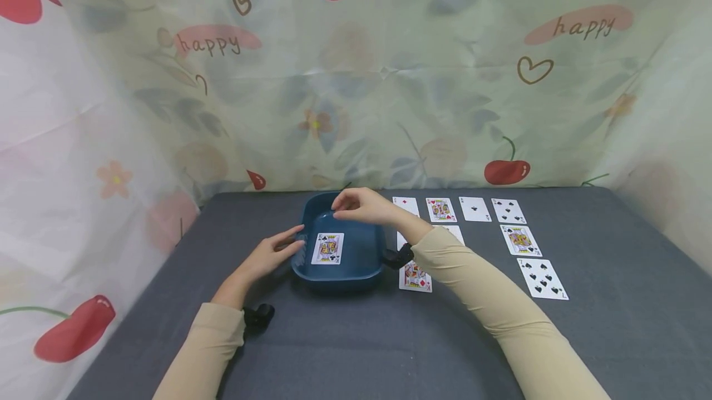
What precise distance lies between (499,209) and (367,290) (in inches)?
14.77

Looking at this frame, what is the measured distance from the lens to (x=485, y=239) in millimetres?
568

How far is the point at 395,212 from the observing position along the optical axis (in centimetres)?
40.6

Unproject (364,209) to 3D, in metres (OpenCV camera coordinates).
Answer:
(0.015, 0.016, 0.427)

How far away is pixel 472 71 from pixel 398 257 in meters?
0.397

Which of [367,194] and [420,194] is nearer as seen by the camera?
[367,194]

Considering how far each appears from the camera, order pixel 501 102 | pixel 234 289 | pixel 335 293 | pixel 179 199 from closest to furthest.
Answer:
pixel 234 289 → pixel 335 293 → pixel 501 102 → pixel 179 199

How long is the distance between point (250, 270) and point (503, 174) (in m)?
0.596

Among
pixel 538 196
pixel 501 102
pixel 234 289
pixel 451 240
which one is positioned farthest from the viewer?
pixel 538 196

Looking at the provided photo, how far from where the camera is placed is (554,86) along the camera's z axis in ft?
1.680

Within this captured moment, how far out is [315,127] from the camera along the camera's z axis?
0.580 m

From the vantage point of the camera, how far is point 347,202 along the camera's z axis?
48.2 cm

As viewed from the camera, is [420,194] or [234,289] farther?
[420,194]

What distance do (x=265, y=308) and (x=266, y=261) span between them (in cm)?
8.5

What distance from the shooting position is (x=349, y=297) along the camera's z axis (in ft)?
1.582

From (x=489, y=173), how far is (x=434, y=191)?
136mm

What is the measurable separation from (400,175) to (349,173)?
12.8 centimetres

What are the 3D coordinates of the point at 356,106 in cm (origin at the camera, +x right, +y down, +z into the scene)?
(0.3, -20.9, 55.3)

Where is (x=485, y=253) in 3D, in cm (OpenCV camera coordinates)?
(25.4, 11.6, 53.8)

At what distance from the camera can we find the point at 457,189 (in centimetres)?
70.8

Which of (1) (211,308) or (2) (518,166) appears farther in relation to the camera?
(2) (518,166)

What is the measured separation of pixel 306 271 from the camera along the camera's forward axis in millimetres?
513

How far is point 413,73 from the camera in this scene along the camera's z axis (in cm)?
51.1
